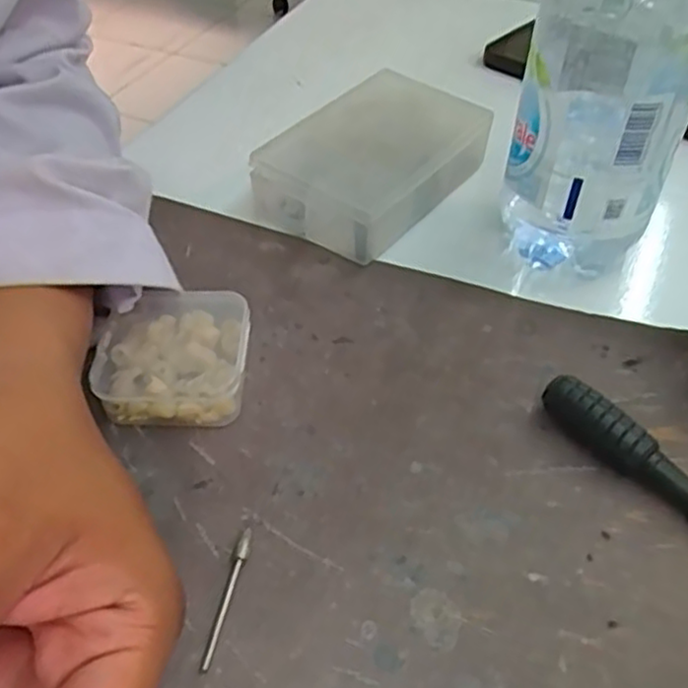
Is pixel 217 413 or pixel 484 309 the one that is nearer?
pixel 217 413

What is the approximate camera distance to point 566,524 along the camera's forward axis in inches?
9.37

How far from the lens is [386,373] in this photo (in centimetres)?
28.6

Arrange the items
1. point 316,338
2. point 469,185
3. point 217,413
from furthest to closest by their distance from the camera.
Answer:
point 469,185
point 316,338
point 217,413

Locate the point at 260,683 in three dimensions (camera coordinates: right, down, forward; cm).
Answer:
(-2.4, 9.9, 20.0)

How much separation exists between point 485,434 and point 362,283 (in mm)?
98

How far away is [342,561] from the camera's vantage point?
0.226 metres

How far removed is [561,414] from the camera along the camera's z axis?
0.262 metres

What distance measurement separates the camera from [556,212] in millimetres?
306

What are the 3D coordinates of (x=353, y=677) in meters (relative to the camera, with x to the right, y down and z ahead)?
(0.003, 0.097, 0.201)

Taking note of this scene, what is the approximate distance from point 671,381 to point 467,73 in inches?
12.22

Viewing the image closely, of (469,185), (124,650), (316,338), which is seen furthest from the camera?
(469,185)

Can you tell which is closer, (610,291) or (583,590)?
(583,590)

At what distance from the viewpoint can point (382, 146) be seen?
34.5cm

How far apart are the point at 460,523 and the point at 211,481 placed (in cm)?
8.8

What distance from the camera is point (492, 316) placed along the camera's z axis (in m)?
0.310

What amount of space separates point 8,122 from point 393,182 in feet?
0.540

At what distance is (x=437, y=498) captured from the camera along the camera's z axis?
24.4cm

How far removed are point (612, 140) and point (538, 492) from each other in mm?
140

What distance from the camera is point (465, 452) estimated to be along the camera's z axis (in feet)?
0.845

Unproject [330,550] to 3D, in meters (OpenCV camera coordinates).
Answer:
(-0.004, 0.068, 0.228)

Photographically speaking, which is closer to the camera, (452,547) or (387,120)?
(452,547)
